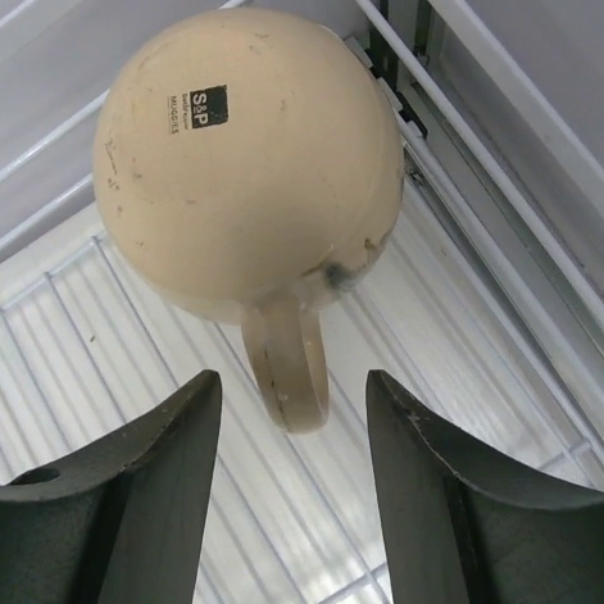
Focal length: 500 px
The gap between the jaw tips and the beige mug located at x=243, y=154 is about 6.5 cm.
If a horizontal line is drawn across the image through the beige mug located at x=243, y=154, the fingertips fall below it.
